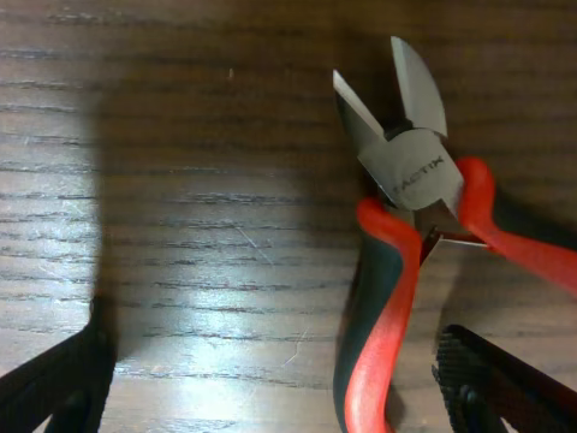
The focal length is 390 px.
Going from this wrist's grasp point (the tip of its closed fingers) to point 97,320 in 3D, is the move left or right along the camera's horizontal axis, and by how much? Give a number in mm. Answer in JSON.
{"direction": "left", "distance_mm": 42}

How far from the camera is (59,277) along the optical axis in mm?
86

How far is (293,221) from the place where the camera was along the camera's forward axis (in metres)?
0.08

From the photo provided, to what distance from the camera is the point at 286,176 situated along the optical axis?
0.259 ft

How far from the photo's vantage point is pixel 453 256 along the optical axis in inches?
3.55

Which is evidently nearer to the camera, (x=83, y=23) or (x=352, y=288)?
(x=83, y=23)

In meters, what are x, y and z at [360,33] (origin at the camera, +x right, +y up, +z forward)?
(0.012, 0.032, 0.068)

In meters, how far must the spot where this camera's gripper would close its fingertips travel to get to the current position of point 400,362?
0.04

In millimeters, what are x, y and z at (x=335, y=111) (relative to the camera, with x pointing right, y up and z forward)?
(9, 20, 74)

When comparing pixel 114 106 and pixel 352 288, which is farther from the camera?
pixel 352 288

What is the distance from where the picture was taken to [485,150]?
79mm

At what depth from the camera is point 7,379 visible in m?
0.06

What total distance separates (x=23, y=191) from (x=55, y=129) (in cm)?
1.7

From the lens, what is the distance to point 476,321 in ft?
0.33

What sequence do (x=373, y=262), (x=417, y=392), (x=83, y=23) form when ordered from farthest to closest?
(x=417, y=392) → (x=373, y=262) → (x=83, y=23)

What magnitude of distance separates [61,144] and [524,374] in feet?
0.31

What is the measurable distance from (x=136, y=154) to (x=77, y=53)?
2.0 centimetres

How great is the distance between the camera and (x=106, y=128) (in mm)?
73

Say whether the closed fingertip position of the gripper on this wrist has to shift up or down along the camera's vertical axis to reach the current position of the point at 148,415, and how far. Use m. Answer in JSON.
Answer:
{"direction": "down", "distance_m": 0.022}

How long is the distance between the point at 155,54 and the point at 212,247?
4.0cm

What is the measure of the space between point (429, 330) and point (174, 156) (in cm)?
7.4

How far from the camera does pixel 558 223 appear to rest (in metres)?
0.09

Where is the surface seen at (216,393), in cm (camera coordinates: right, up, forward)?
(-1.9, -4.8, 10.5)

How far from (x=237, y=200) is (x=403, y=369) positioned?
0.213 ft

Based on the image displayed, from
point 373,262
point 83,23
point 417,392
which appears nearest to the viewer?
point 83,23

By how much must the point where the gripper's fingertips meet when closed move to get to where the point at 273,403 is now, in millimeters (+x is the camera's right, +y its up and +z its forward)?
(0, -17, 13)
